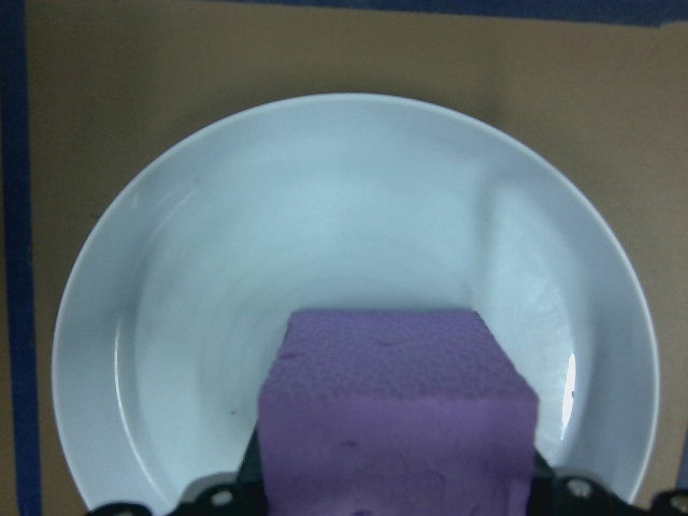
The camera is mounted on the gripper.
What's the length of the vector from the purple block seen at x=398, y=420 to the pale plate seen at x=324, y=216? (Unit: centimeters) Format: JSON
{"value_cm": 7.4}

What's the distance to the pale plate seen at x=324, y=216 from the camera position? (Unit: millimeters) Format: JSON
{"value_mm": 164}

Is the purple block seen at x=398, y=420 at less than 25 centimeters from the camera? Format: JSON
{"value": true}

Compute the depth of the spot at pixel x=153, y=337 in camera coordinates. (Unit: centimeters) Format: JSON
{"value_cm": 17.4}

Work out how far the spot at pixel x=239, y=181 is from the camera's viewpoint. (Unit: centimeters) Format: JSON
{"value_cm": 16.1}

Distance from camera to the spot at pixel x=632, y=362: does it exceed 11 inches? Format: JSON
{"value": false}

